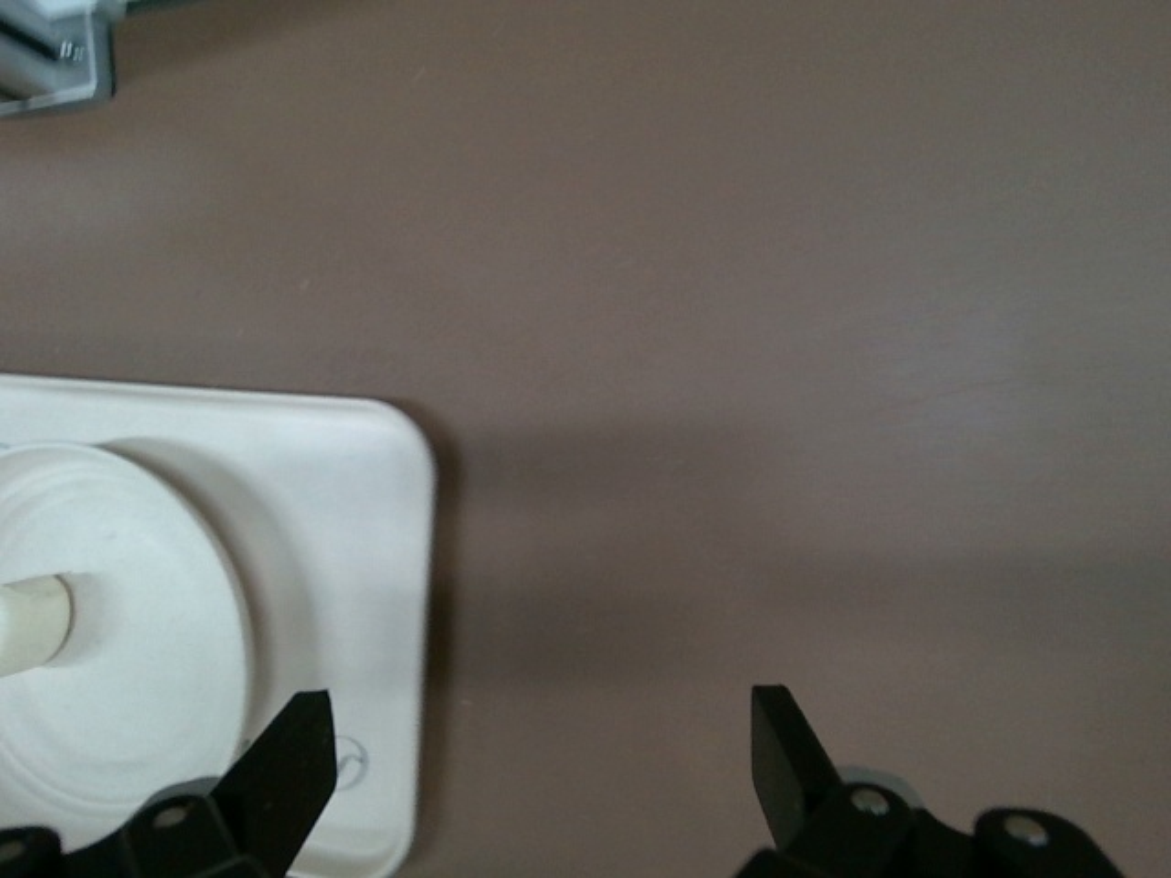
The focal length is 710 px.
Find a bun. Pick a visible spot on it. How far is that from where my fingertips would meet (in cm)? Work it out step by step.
Where the fingertips would meet: pixel (543, 699), depth: about 16.4 cm
Bun: pixel (33, 631), depth: about 34.4 cm
Forward = object depth - fingertip depth = 34.4 - 16.4 = 18.0 cm
Right of the fingertips: about -26.2 cm
Down from the fingertips: about 3.4 cm
Total distance = sqrt(forward^2 + right^2 + down^2) = sqrt(18.0^2 + (-26.2)^2 + 3.4^2) = 32.0 cm
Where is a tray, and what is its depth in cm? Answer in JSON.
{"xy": [376, 586], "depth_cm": 32.0}
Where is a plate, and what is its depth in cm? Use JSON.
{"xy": [156, 624], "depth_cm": 34.2}
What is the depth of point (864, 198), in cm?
28.3
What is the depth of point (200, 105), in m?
0.338
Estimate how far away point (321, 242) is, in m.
0.328
